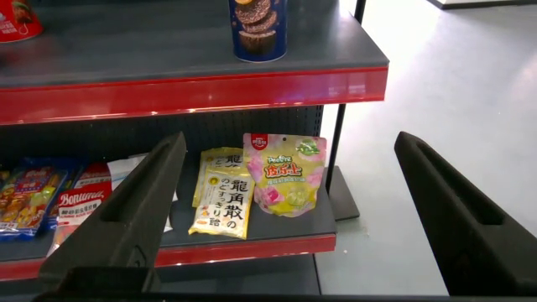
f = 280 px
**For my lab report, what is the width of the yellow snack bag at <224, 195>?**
About 12.1 cm, judging by the image.

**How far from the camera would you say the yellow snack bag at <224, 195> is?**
The yellow snack bag at <224, 195> sits about 68.7 cm away.

